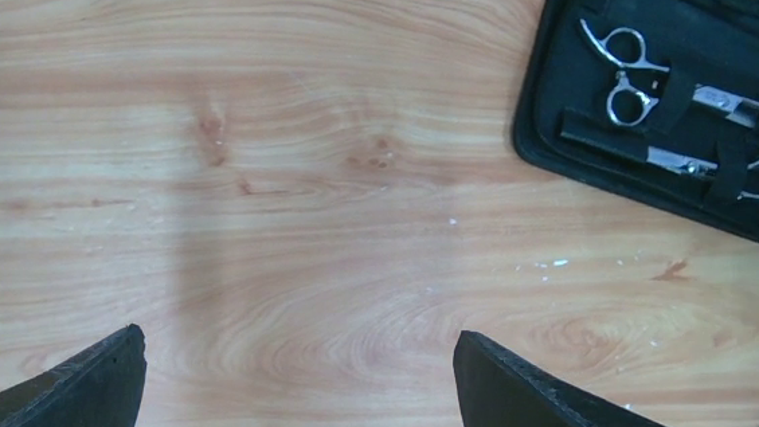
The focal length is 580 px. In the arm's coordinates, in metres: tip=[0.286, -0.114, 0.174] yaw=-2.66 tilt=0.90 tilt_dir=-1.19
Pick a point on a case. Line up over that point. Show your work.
Case: at (743, 15)
Where the gripper would land: (260, 307)
Offset right in the image ≈ 0.277 m
Offset up in the image ≈ 0.172 m
Image right, in the arm's axes = (cos(yaw), sin(yaw)) = (cos(-2.66), sin(-2.66)) = (-0.886, -0.463)
Image up, in the arm's axes = (-sin(yaw), cos(yaw)) = (0.463, -0.886)
Move = offset right × image right + offset up × image up = 0.277 × (-0.886, -0.463) + 0.172 × (0.463, -0.886) = (-0.166, -0.281) m
Goal = tip + move = (0.286, -0.114) + (-0.166, -0.281) = (0.120, -0.395) m
Length of the move = √((-0.166)² + (-0.281)²) = 0.326 m
Lined up already (within 0.02 m)? 0.326 ≥ 0.02, so no
